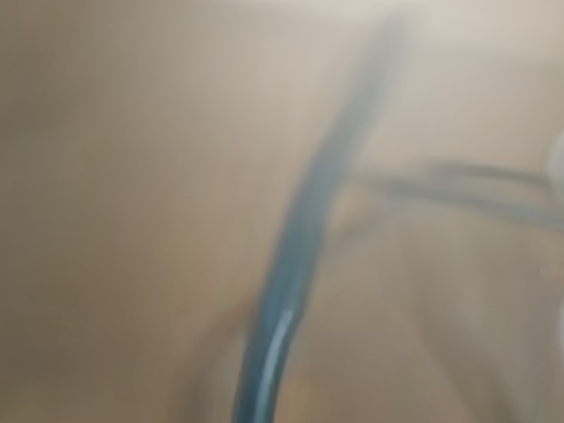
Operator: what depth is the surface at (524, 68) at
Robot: about 15.0 inches
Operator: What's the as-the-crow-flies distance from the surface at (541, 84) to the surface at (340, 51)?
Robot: about 3.8 inches
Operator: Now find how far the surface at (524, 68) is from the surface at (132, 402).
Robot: about 9.4 inches
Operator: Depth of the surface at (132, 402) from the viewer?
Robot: about 12.9 inches
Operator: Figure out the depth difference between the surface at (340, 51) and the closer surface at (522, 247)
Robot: about 2.1 inches
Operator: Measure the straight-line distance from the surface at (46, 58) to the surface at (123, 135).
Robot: about 2.7 inches
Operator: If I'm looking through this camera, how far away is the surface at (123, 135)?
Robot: about 15.2 inches
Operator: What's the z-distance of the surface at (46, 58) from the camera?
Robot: about 16.2 inches
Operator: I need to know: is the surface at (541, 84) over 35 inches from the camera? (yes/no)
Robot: no
